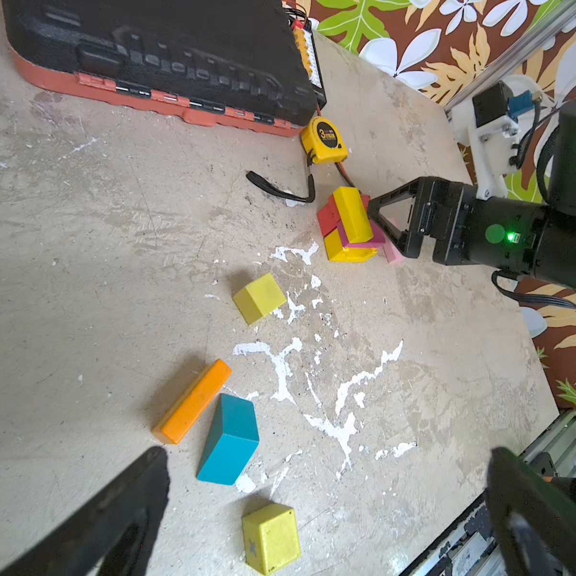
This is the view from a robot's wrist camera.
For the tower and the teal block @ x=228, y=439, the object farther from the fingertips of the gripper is the tower.
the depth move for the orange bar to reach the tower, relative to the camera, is farther
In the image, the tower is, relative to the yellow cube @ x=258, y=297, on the right.
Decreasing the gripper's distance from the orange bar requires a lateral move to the left.
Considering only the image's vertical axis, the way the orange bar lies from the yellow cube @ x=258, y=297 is down.
